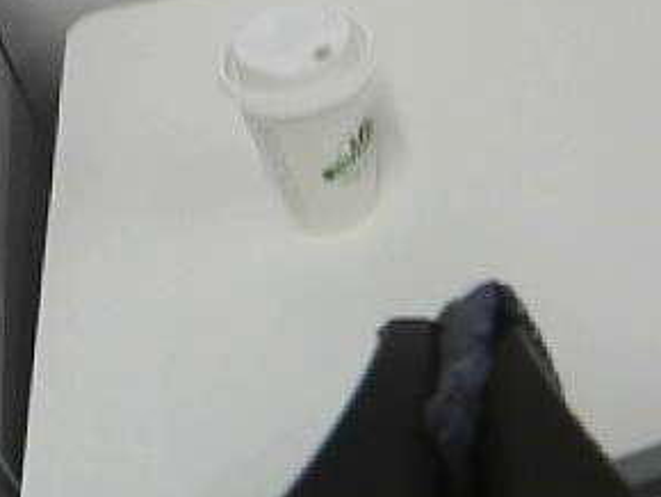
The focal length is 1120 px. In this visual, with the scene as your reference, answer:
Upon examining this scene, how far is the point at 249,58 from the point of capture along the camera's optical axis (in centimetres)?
62.3

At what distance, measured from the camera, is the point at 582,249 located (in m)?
0.652

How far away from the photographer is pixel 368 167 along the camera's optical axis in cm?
67.8

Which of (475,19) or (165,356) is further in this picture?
(475,19)

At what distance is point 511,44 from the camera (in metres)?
0.791

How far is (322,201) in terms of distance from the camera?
673 millimetres

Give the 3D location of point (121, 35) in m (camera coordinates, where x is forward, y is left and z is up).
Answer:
(0.886, 0.163, 0.167)

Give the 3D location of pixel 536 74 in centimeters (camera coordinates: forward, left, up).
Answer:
(76.4, -14.3, 12.0)

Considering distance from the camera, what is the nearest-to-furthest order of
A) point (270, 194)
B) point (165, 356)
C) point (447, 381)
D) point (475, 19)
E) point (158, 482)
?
point (447, 381)
point (158, 482)
point (165, 356)
point (270, 194)
point (475, 19)

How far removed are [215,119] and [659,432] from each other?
1.249 feet

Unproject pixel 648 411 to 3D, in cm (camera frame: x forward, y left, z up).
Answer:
(57.4, -16.1, -8.3)

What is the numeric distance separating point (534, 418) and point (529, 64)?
2.301 ft

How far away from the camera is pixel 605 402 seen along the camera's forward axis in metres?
0.582

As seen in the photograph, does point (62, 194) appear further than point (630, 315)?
Yes

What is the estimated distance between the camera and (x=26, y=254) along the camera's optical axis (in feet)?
2.844

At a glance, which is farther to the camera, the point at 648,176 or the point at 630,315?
the point at 648,176

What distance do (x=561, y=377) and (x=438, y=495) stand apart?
1.697ft

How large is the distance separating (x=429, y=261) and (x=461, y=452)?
571 millimetres

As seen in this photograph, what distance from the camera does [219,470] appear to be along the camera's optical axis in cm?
60.2

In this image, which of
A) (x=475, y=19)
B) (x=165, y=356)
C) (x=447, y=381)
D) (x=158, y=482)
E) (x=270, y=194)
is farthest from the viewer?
(x=475, y=19)

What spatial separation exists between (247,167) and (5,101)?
0.879ft

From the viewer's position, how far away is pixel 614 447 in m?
0.563

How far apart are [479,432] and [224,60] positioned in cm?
55.6
